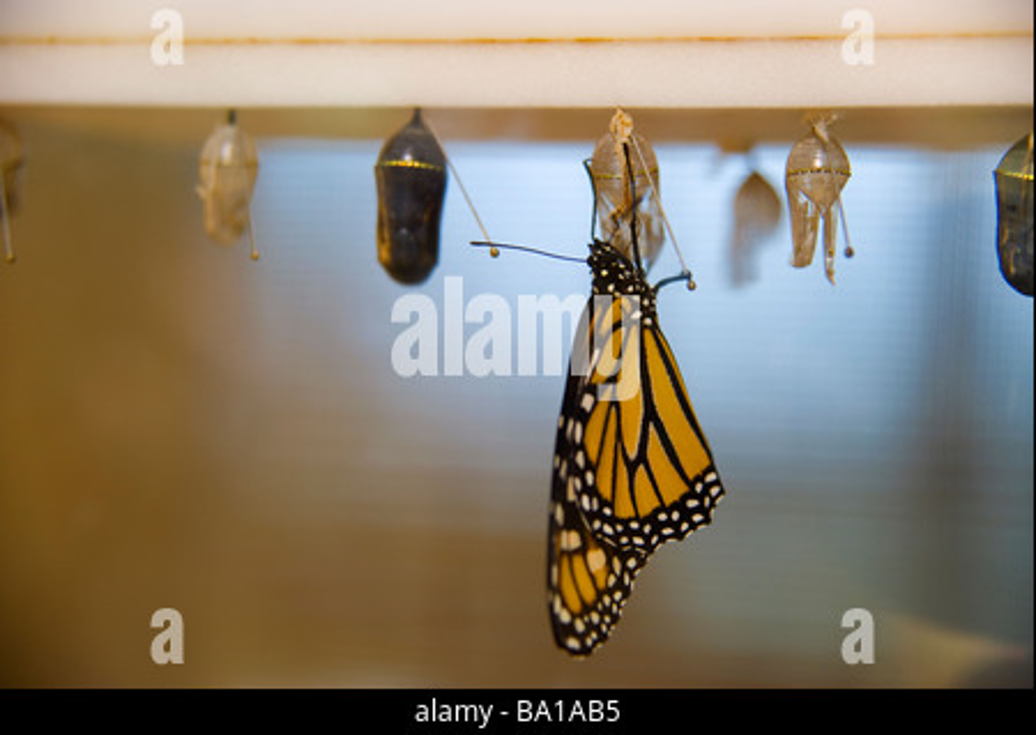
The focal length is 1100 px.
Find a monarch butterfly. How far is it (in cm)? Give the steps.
Location: (618, 452)
Edges: (604, 641), (627, 144)
Size in pixels = √((627 - 604)² + (641 - 144)²) = 498 px
True size ≈ 7.9 cm
Depth = focal length · true size / size in pixels = 1100 · 7.9 / 498 = 17.4 cm
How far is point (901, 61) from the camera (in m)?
0.18
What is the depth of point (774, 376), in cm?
21.8
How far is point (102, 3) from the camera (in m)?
0.19
